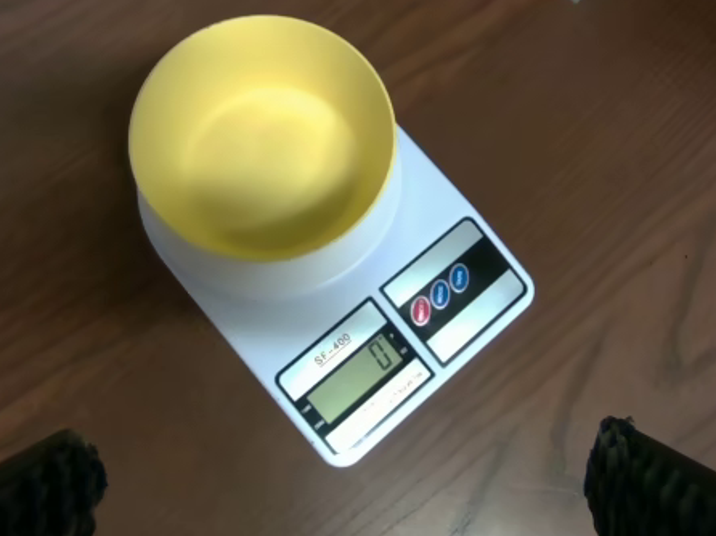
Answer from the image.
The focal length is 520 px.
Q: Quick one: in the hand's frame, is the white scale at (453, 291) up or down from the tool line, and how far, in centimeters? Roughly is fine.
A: down by 6 cm
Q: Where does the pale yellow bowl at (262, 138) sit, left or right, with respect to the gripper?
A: left
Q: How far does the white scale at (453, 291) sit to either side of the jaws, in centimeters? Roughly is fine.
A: right by 6 cm
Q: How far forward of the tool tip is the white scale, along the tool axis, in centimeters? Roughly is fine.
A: ~19 cm
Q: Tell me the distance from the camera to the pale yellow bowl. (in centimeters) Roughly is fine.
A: ~28 cm
